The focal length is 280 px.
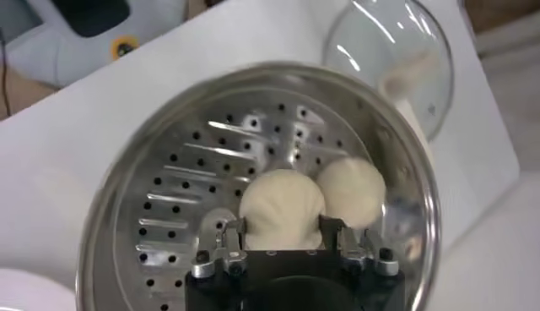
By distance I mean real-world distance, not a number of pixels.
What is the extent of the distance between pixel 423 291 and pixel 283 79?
9.54 inches

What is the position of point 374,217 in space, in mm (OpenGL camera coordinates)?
(105, -58, -284)

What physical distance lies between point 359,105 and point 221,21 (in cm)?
26.4

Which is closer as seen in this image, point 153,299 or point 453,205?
point 153,299

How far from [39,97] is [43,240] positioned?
79.9cm

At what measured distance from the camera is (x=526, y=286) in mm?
446

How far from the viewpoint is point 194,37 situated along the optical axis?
39.6 centimetres

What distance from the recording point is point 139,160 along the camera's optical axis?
9.38 inches

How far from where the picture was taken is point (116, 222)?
0.774ft

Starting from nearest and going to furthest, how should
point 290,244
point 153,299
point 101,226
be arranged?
point 101,226
point 290,244
point 153,299

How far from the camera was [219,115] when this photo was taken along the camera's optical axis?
264 millimetres

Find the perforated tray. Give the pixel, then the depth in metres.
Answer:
[173,198], 0.254 metres

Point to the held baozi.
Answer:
[280, 210]

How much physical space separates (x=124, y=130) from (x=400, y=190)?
0.349 meters

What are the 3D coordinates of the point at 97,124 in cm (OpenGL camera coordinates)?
(-22.8, 4.7, -36.0)

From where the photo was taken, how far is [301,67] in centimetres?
20.8

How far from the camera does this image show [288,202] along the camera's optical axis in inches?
8.91

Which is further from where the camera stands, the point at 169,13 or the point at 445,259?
the point at 169,13

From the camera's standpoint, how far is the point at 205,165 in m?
0.263
